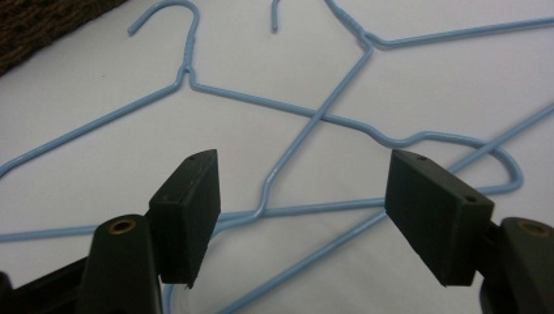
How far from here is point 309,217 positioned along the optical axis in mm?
162

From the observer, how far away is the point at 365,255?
5.96 inches

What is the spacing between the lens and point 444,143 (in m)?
0.175

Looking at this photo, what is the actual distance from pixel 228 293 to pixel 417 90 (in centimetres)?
17.5

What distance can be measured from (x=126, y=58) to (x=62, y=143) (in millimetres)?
82

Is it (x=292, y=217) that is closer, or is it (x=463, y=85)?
(x=292, y=217)

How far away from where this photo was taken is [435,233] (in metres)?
0.076

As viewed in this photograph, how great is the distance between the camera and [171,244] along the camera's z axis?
0.223ft

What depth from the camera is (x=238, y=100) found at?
20.1cm

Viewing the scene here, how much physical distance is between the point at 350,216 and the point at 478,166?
0.083 m

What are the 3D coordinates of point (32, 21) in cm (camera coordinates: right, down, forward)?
(-19.0, -10.5, 21.9)

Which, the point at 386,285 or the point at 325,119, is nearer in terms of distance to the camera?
the point at 386,285

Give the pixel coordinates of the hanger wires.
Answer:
[319,115]

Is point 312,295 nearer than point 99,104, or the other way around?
point 312,295

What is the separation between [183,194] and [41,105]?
0.216m

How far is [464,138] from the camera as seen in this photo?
17.4cm

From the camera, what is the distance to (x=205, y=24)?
237 millimetres

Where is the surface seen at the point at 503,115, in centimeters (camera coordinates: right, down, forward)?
(14.5, -2.6, 18.0)
